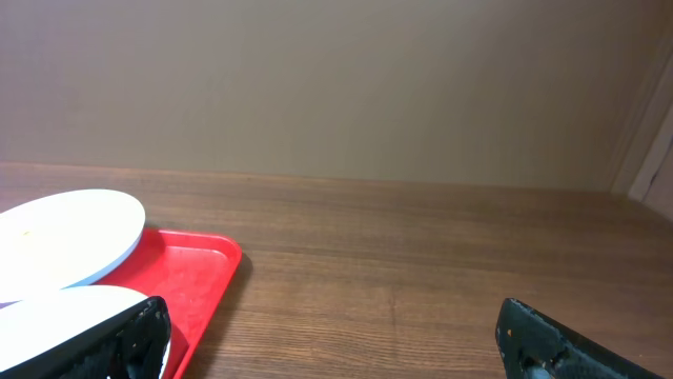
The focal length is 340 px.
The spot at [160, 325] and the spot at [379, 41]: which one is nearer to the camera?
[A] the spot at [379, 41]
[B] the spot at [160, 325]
[B] the spot at [160, 325]
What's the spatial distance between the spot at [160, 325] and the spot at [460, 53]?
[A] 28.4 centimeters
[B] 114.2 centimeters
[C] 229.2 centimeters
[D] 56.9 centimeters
[D] 56.9 centimeters
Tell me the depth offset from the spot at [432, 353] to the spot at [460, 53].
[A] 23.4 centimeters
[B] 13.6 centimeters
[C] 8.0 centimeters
[A] 23.4 centimeters
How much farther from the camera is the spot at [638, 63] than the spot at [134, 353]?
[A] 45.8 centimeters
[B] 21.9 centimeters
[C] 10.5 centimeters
[A] 45.8 centimeters
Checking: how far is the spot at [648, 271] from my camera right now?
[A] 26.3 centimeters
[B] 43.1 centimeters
[B] 43.1 centimeters
